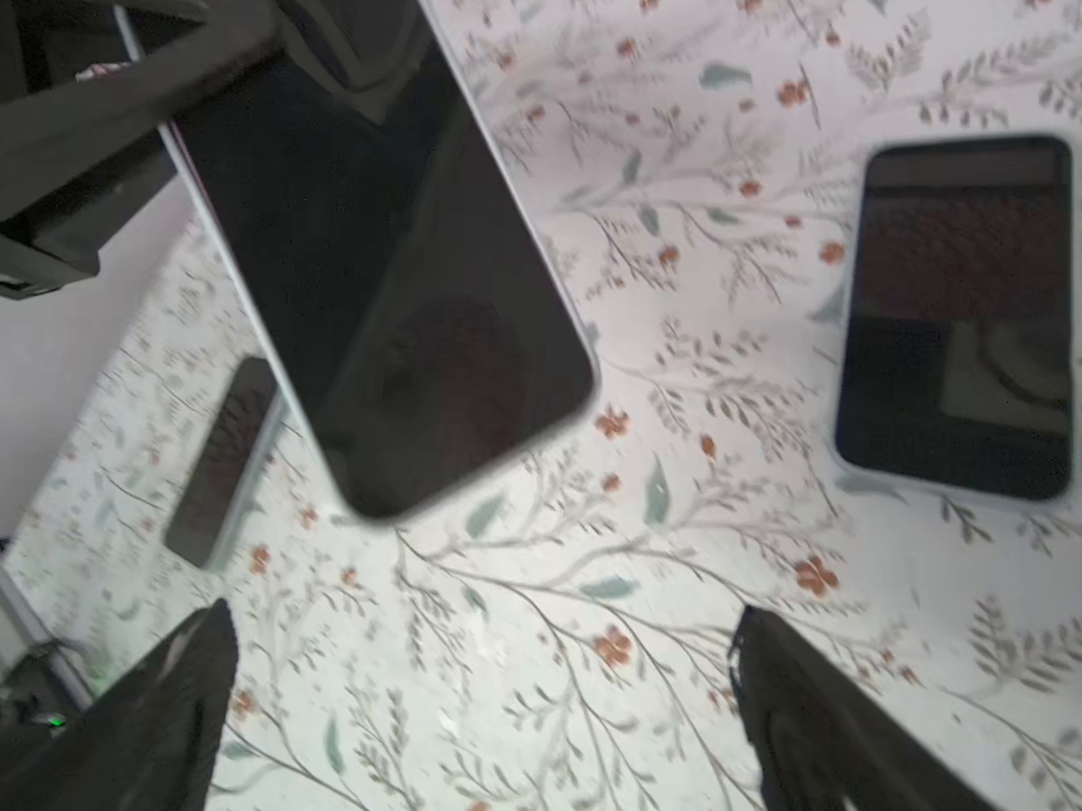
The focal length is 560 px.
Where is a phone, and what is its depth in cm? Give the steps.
Position in the image: (956, 394)
Edges: (954, 142), (954, 487)
Apparent size = 487 - 142 = 345 px
Real size ~ 14.4 cm
Distance from the camera = focal length * real size / apparent size = 560 * 14.4 / 345 = 23.4 cm
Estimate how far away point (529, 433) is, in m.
0.142
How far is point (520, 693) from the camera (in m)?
0.258
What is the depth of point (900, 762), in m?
0.063
